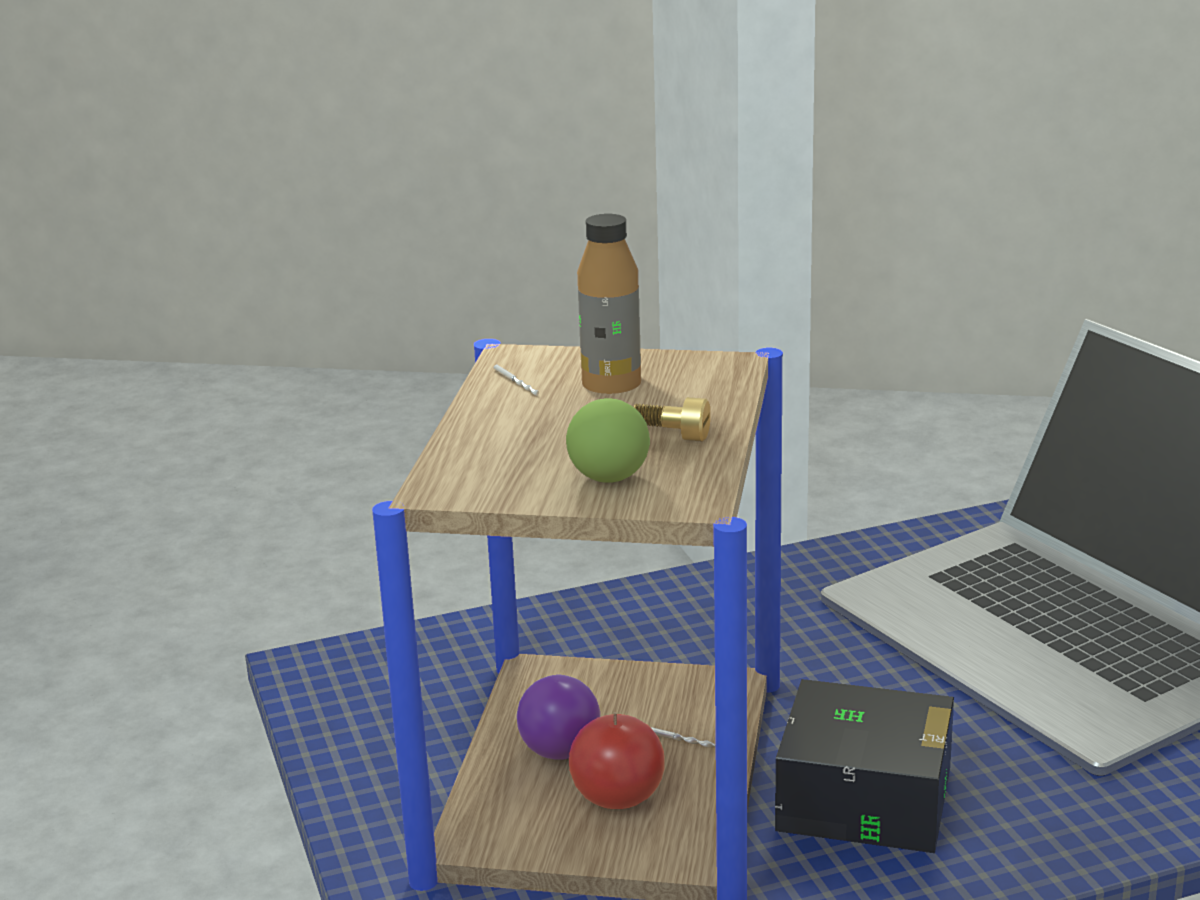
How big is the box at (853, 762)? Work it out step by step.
Real size ≈ 12.7 cm
Endpoints: (777, 752), (948, 775)
Size in the image = √((948 - 777)² + (775 - 752)²) = 173 px
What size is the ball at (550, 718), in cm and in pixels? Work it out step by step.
Real size ≈ 6.4 cm
Endpoints: (529, 746), (580, 681)
Size in the image = √((580 - 529)² + (746 - 681)²) = 83 px
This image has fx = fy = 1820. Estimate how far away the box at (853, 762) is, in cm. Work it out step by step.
Depth = focal length · real size / size in the image = 1820 · 12.7 / 173 = 133.6 cm
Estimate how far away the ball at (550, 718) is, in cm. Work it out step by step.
Depth = focal length · real size / size in the image = 1820 · 6.4 / 83 = 140.3 cm
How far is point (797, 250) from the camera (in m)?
2.953
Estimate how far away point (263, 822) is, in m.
2.714
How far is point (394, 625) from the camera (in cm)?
123.7
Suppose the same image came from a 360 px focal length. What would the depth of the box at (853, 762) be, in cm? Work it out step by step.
Depth = focal length · real size / size in the image = 360 · 12.7 / 173 = 26.4 cm
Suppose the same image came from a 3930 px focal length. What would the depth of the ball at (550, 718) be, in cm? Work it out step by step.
Depth = focal length · real size / size in the image = 3930 · 6.4 / 83 = 303.0 cm
